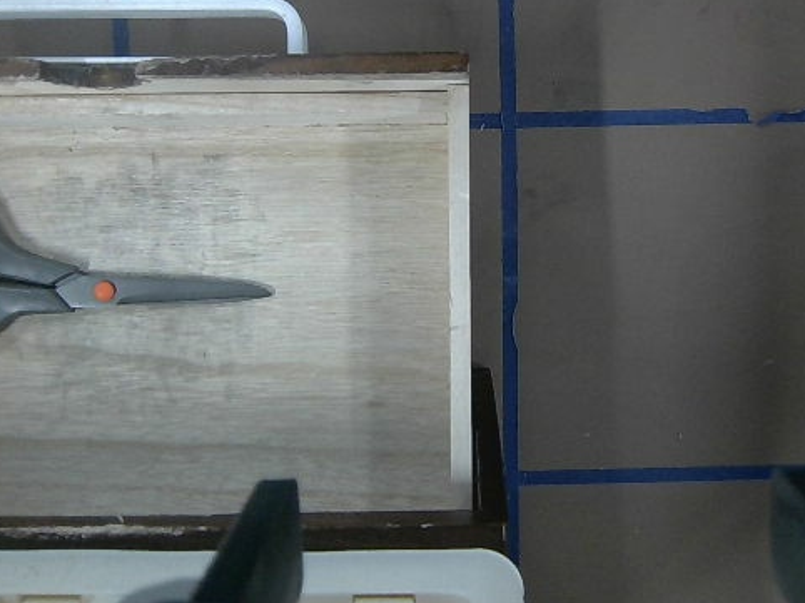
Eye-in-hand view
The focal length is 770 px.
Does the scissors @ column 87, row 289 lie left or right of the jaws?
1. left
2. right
1.
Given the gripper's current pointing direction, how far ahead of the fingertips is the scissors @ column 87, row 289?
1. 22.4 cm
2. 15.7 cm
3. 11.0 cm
1.
